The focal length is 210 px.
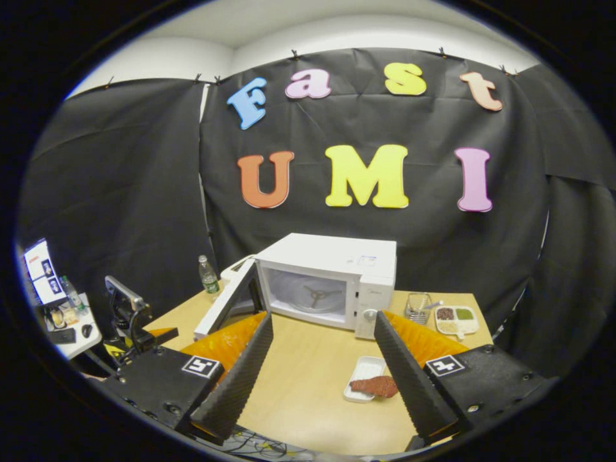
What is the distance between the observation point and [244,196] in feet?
3.491

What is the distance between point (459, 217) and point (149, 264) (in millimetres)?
1520

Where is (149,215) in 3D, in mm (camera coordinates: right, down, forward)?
(-835, -95, 841)

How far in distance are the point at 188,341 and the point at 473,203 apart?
120.3 centimetres

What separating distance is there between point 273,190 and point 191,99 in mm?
945

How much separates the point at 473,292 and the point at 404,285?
1.235 ft

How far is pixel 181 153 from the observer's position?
950mm

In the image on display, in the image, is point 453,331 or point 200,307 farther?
point 200,307

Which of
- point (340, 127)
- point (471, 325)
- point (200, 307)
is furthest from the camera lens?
point (340, 127)

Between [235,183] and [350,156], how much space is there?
638 millimetres

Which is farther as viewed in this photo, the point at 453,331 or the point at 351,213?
the point at 351,213

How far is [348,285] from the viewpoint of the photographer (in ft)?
1.650

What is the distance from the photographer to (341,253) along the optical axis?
0.613 metres

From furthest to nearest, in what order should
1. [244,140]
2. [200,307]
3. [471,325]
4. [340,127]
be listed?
[244,140], [340,127], [200,307], [471,325]

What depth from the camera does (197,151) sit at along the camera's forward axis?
1068mm

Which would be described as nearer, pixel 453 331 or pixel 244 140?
pixel 453 331

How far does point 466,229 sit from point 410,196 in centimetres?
30.2

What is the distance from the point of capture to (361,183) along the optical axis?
2.820 feet

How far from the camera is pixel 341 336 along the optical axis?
53.1 centimetres

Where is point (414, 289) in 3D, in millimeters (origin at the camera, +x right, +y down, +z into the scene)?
(493, 306, 835)

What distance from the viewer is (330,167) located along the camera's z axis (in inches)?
35.36

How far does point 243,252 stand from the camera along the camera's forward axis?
1161mm

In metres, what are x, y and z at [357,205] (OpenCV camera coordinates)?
(0.219, -0.132, 0.888)
